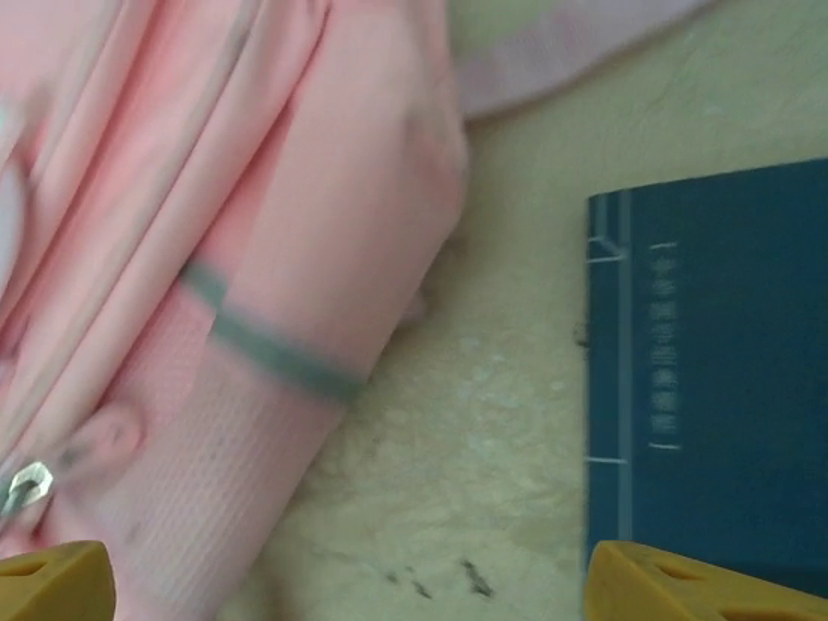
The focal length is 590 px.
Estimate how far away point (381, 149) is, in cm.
12.6
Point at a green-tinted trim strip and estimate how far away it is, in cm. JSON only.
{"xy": [296, 366], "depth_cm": 13.4}
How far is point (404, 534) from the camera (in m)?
0.17
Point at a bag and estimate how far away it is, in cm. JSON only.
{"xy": [159, 218], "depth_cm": 14.5}
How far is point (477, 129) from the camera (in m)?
0.18
